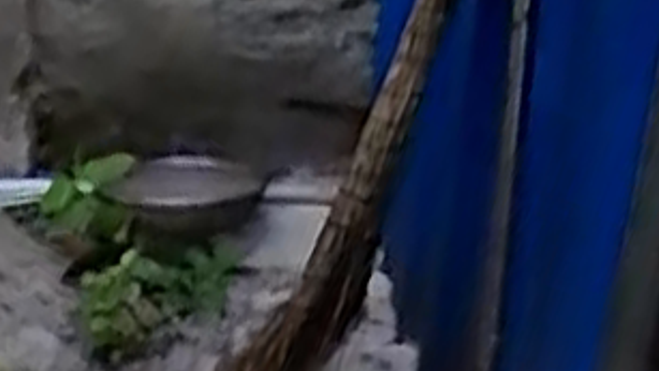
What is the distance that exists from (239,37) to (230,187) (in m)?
0.223

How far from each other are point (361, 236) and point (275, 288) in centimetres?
41.4

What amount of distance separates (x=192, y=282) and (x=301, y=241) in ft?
0.638

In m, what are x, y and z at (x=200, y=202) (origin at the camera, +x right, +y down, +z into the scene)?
(-0.184, 0.025, 2.040)

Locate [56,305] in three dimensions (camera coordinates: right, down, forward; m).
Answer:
(-0.344, 0.151, 1.795)

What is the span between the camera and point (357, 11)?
2104 mm

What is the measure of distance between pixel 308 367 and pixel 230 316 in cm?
38.6

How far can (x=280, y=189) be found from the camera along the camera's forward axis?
2065 mm

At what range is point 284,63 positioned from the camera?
2.101m

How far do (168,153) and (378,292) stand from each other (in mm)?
448

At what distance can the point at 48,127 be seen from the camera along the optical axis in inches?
84.49

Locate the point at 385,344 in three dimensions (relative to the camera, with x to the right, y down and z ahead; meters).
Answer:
(0.065, 0.184, 1.658)

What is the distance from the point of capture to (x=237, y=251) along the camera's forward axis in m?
1.901

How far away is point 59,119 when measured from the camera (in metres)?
2.149

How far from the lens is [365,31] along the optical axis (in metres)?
2.123

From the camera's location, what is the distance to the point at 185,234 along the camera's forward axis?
6.590ft

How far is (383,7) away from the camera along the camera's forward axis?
2.124 meters
